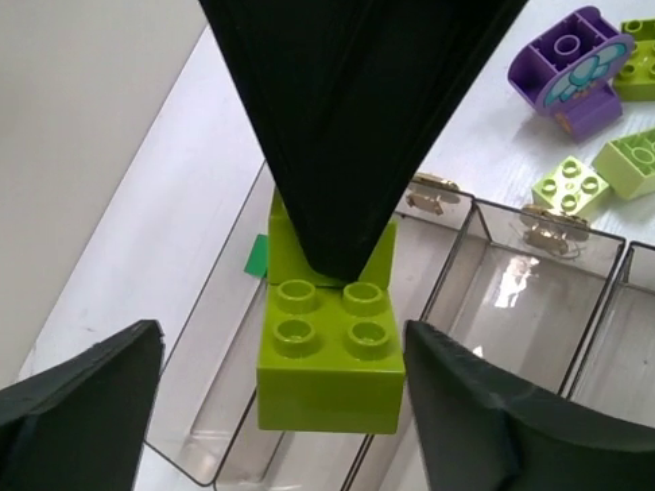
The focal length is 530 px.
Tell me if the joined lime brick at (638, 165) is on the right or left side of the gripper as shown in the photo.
right
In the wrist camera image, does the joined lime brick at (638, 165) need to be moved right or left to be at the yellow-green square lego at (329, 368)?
left
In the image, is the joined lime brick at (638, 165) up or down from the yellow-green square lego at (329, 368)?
up
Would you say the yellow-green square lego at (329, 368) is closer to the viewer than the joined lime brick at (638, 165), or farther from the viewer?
closer
